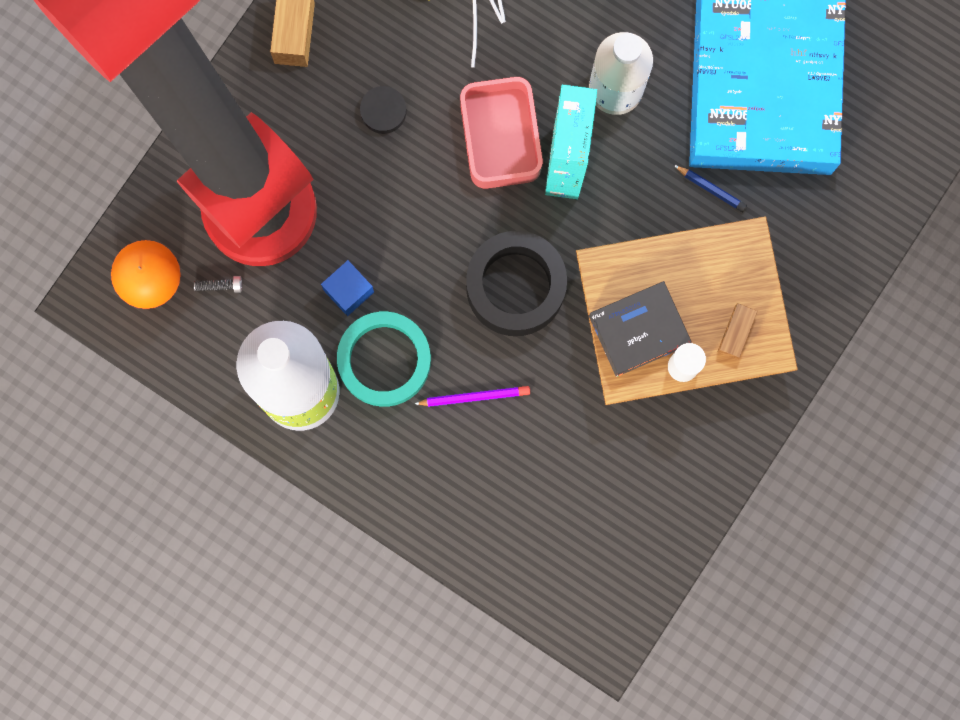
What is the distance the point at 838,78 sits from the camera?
2146mm

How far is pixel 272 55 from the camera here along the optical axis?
216.8cm

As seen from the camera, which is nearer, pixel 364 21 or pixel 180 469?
pixel 364 21

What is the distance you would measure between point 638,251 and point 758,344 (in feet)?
0.544

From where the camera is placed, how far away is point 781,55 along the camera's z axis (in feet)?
7.049

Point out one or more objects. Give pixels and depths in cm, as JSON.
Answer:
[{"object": "bottle", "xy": [288, 375], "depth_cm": 187.5}, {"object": "cube", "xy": [347, 288], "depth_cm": 212.6}]

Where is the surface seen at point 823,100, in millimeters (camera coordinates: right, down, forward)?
(382, -289, 2142)

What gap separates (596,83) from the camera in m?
2.128

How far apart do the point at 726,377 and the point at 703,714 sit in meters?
0.940

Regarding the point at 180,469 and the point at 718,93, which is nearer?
the point at 718,93

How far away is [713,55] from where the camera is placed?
7.047ft

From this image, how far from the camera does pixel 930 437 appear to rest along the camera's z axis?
2938 mm

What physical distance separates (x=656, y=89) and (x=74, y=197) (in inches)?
44.76

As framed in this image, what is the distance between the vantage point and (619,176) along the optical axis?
2.187 meters

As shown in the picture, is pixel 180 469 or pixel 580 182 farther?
pixel 180 469

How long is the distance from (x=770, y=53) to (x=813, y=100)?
71 mm

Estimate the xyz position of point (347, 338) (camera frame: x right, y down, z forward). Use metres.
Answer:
(-0.147, -0.024, 2.135)

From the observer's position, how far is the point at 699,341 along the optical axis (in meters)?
2.100
